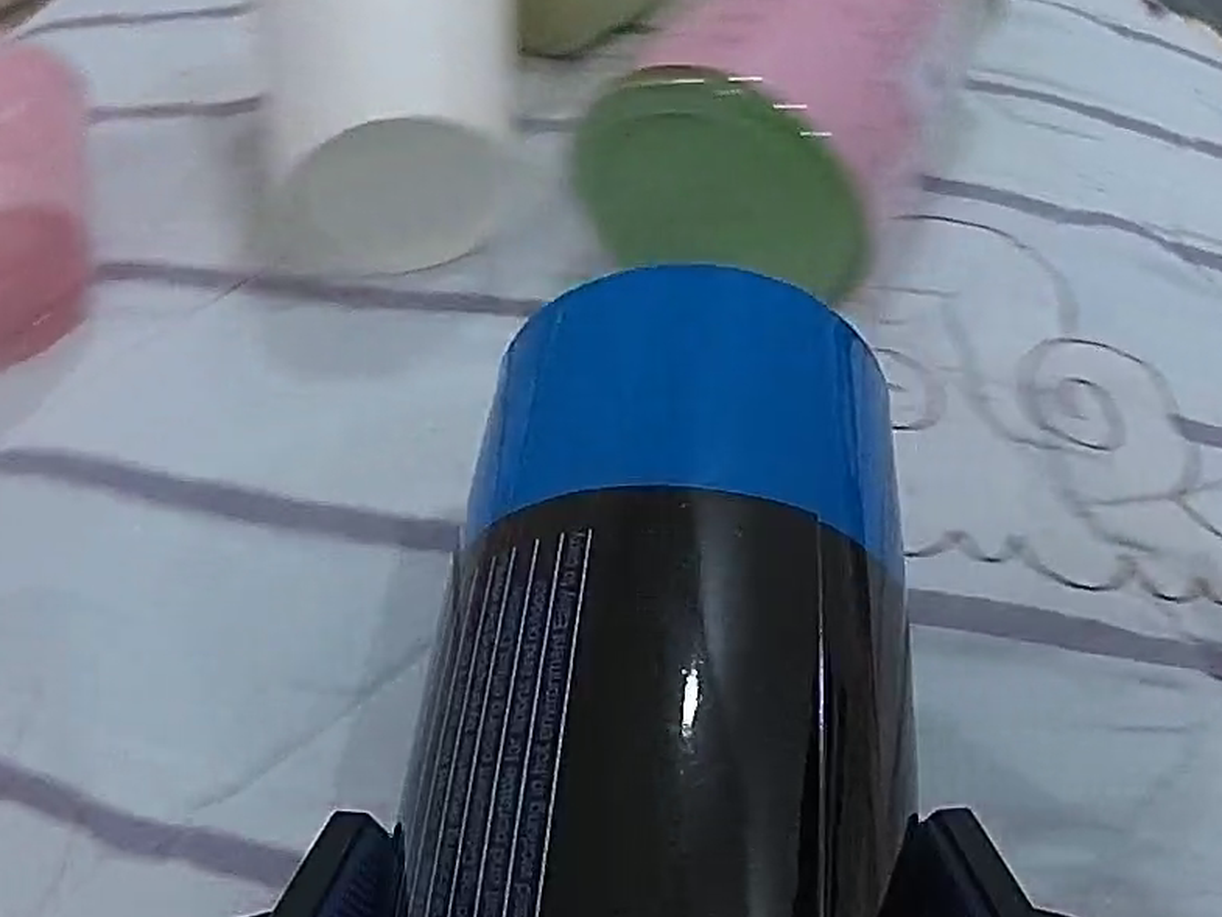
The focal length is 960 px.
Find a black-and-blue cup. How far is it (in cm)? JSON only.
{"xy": [668, 678], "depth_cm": 9.5}
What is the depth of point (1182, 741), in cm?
16.3
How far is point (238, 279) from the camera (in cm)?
20.9
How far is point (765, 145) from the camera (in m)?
0.160
